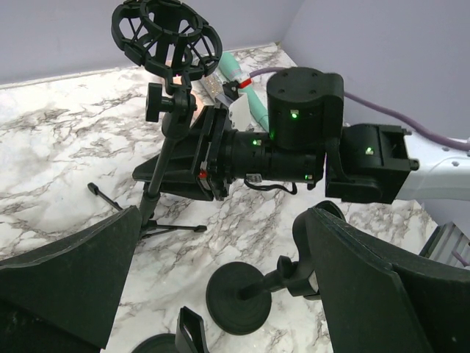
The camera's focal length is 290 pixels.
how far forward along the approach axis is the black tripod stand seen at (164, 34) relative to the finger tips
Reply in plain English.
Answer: The black tripod stand seen at (164, 34): 0.152 m.
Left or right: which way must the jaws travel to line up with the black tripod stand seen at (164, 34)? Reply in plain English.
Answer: Left, judging by the image.
